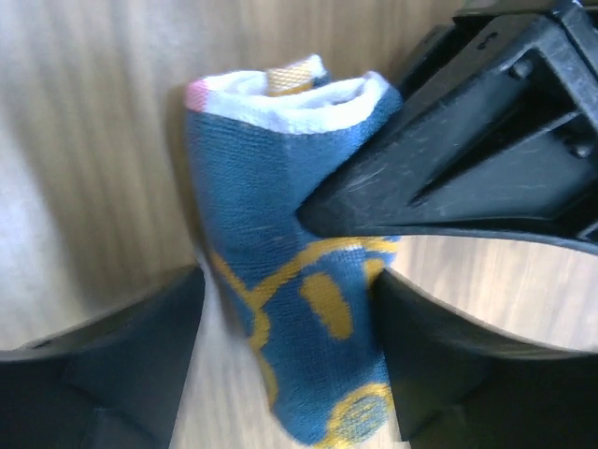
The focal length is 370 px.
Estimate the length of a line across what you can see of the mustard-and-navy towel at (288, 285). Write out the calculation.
True size ≈ 12.6 cm
Edge pixels: (285, 427), (294, 80)
Apparent size = √((294 − 285)² + (427 − 80)²) = 347 px
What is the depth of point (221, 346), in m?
0.17
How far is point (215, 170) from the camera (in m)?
0.11
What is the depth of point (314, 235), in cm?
11.6
